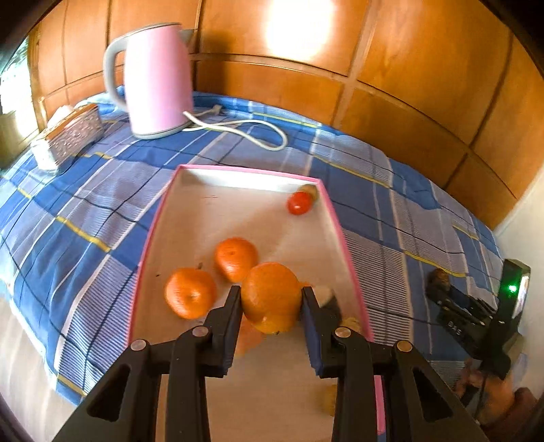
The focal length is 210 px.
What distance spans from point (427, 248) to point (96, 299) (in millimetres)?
466

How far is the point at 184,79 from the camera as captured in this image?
0.969ft

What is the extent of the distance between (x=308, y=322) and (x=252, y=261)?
9.4cm

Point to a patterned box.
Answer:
(73, 134)

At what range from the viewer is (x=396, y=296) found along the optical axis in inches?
8.46

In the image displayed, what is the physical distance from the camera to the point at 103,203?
0.723 feet

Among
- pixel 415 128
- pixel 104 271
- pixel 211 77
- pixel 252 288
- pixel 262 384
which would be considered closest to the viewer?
pixel 252 288

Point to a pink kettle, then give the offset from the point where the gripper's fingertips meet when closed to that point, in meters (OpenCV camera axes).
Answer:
(155, 82), offset (-0.208, -0.315, 0.127)

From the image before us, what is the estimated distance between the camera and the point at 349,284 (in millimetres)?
189

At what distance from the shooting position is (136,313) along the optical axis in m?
0.127

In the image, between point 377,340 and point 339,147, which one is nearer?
point 377,340

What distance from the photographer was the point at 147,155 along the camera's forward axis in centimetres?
30.0

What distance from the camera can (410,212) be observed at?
337 millimetres

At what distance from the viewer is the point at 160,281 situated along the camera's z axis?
0.173 meters

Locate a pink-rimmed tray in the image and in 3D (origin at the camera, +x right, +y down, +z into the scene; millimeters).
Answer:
[340, 238], at (75, 2, 215)

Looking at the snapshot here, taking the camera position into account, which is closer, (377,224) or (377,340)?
(377,340)

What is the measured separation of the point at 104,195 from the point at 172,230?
14.7 cm

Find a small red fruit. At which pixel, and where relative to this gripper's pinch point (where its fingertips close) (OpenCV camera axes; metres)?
(298, 203), offset (0.034, -0.075, 0.116)

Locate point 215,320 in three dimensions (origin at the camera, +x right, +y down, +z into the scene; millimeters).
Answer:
(-24, 36, 83)

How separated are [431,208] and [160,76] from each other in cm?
60.4

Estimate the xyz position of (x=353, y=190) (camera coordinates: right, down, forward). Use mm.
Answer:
(144, -80, 334)
